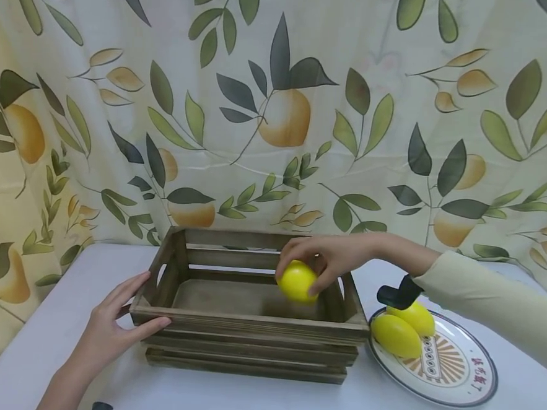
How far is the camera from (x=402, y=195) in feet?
2.079

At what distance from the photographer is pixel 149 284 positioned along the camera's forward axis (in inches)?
16.03

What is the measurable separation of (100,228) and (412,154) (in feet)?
2.244

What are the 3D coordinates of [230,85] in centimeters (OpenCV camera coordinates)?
(-7.1, -21.7, 48.4)

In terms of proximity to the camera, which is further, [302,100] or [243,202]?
[243,202]

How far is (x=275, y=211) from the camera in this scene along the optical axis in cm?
65.6

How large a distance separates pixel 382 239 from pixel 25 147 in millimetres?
583

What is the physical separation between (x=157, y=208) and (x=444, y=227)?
62.3 centimetres

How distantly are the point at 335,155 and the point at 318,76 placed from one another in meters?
0.160

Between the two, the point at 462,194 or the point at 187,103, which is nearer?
the point at 187,103

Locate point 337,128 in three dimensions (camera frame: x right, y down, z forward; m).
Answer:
(0.110, -0.150, 0.549)

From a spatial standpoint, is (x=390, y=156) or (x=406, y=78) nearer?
(x=406, y=78)

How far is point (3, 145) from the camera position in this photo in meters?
0.396

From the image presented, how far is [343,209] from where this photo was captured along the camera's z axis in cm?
65.3

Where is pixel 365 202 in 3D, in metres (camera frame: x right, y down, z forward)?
(0.184, -0.005, 0.642)

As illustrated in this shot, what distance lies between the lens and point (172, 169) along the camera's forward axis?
0.573 metres

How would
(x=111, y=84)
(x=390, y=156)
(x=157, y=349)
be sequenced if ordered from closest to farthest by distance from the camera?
(x=157, y=349) → (x=111, y=84) → (x=390, y=156)

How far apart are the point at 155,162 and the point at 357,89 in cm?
39.3

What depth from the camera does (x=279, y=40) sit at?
1.516ft

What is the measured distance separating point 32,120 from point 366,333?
652mm

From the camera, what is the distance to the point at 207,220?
0.644 metres

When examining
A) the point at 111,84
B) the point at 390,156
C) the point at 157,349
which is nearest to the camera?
the point at 157,349

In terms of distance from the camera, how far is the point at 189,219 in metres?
0.644
